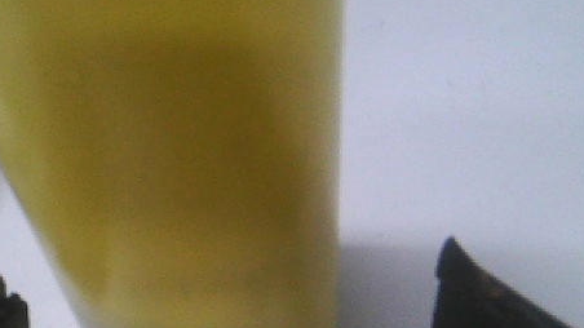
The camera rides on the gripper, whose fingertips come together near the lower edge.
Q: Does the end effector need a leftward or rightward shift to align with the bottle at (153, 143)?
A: Left.
